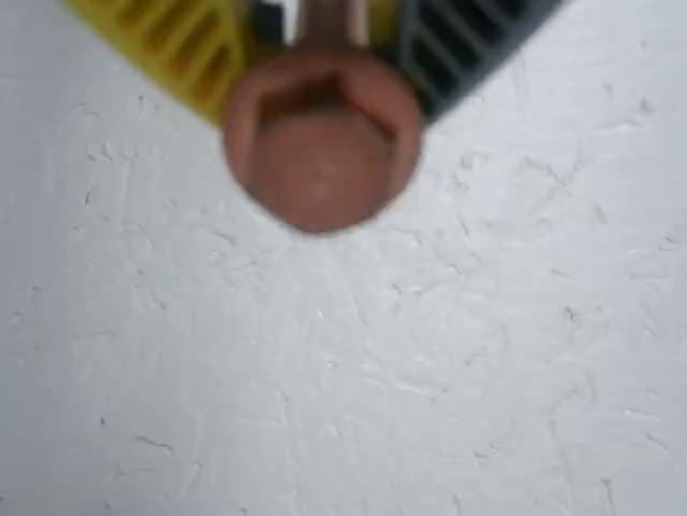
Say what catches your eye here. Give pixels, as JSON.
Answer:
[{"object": "bolt", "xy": [323, 141]}]

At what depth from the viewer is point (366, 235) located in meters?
0.305
